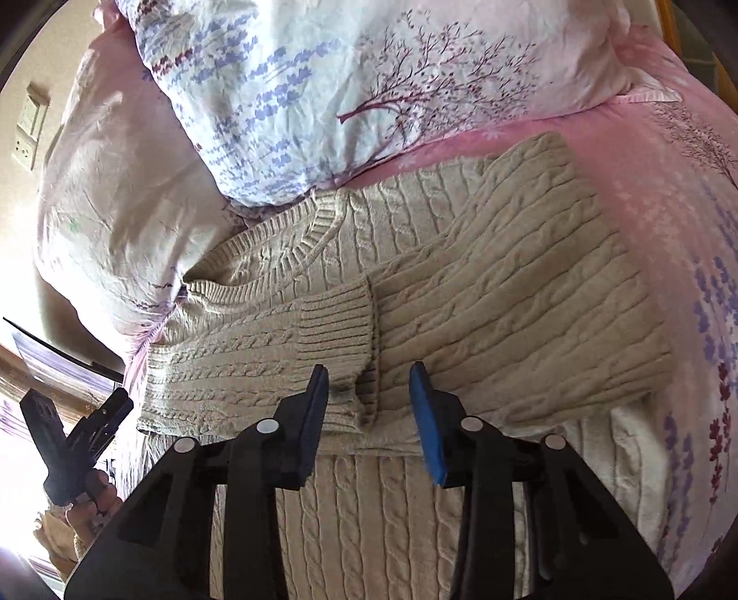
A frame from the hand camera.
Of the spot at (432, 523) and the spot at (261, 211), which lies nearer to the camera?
the spot at (432, 523)
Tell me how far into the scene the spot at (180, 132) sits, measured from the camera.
20 cm
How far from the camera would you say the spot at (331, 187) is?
23 cm
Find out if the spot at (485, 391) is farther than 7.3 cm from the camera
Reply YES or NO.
YES
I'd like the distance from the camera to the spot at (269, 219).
27 cm
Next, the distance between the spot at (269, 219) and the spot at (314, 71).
16 cm
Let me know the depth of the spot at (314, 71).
14 cm
